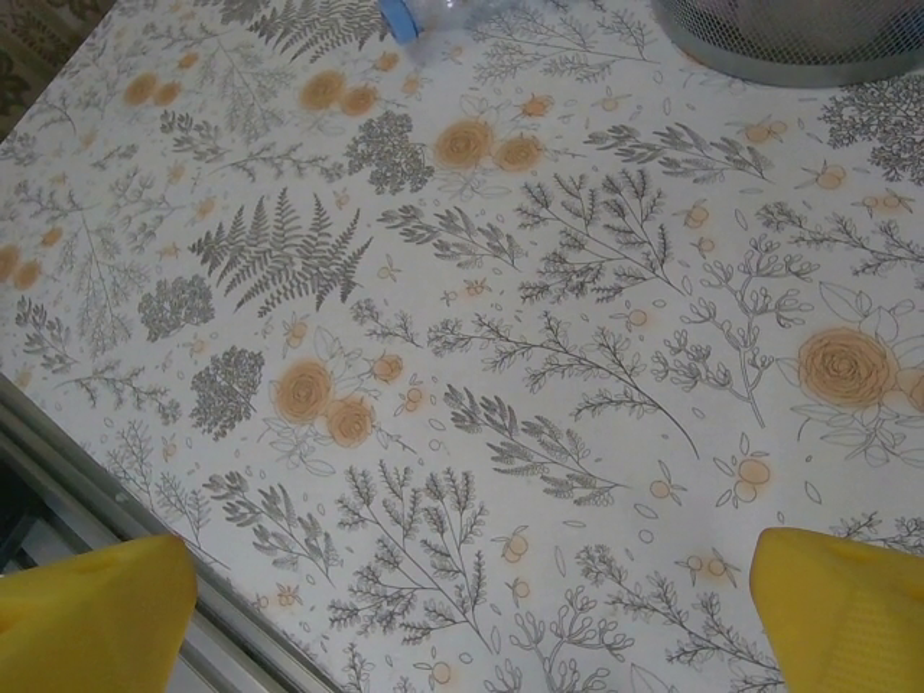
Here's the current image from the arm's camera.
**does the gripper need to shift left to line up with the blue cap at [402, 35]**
Yes.

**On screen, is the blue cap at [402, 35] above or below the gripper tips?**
Above.

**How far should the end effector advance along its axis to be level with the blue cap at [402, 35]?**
Approximately 386 millimeters.

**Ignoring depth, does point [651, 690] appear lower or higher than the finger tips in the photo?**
Lower.

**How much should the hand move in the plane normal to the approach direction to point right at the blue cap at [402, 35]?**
Left: 44 millimeters and up: 104 millimeters.

